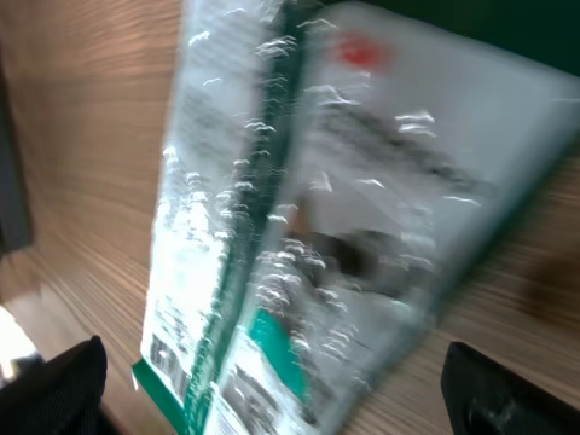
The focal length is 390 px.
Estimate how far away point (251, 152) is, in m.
0.156
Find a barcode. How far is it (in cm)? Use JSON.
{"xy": [163, 358], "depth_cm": 27.0}
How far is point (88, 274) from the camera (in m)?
0.340
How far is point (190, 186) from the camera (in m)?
0.192
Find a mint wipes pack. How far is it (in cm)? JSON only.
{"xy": [378, 119], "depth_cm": 11.5}
